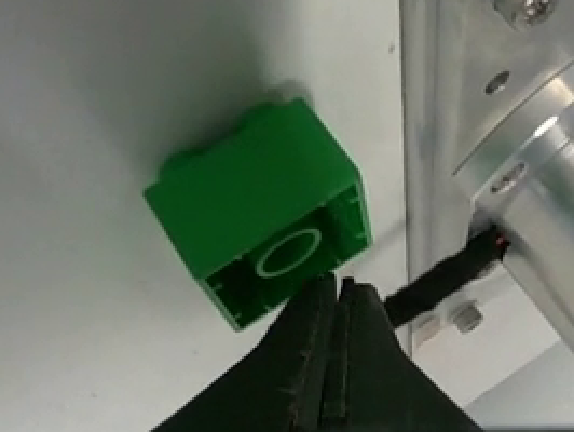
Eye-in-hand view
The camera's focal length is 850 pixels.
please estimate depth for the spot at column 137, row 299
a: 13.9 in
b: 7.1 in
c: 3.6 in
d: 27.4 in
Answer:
b
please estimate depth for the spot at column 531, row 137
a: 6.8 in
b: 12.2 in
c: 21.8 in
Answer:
a
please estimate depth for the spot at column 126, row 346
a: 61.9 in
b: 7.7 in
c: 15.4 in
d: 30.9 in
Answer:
b
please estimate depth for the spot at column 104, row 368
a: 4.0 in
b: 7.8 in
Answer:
b
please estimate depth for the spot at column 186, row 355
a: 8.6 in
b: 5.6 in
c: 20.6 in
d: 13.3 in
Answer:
a
